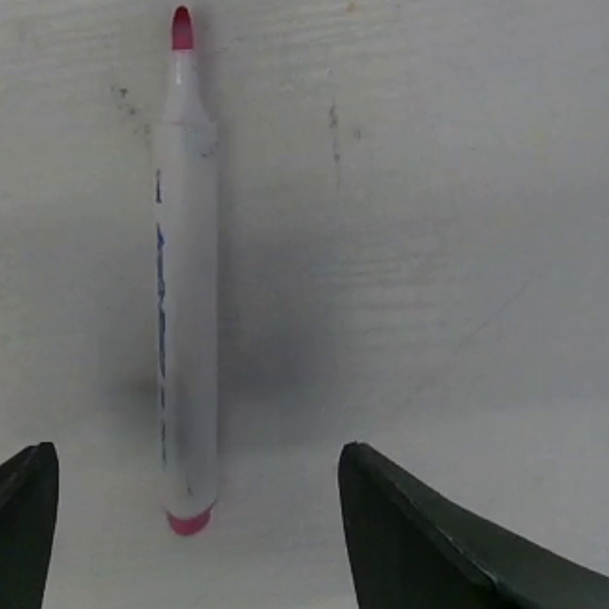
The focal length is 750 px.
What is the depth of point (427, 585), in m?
0.091
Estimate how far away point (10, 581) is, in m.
0.112
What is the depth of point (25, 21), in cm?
14.2
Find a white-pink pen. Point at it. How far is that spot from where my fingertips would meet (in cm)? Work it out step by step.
Where the fingertips would meet: at (195, 422), depth ≈ 14.9 cm
White-pink pen: at (184, 135), depth ≈ 14.6 cm
Forward = object depth - fingertip depth = 14.6 - 14.9 = -0.3 cm
Right of the fingertips ≈ -0.2 cm
Down from the fingertips ≈ -5.6 cm
Straight-line distance = √(forward² + right² + down²) = √((-0.3)² + (-0.2)² + (-5.6)²) = 5.6 cm
